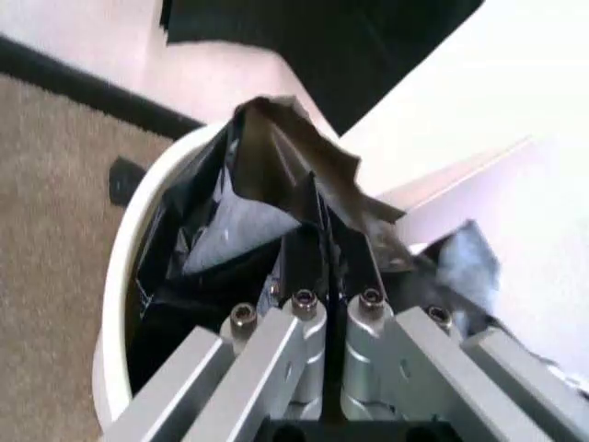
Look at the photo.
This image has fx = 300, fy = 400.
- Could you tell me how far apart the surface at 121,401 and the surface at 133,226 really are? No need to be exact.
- roughly 75 millimetres
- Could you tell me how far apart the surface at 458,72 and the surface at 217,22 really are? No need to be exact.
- roughly 396 millimetres
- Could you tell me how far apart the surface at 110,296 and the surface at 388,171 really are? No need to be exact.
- roughly 639 millimetres
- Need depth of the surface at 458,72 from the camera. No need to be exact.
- roughly 492 millimetres
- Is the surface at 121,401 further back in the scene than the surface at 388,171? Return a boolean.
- false
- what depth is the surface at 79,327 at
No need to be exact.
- roughly 363 millimetres
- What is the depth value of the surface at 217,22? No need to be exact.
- roughly 320 millimetres
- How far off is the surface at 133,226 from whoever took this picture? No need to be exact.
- roughly 184 millimetres
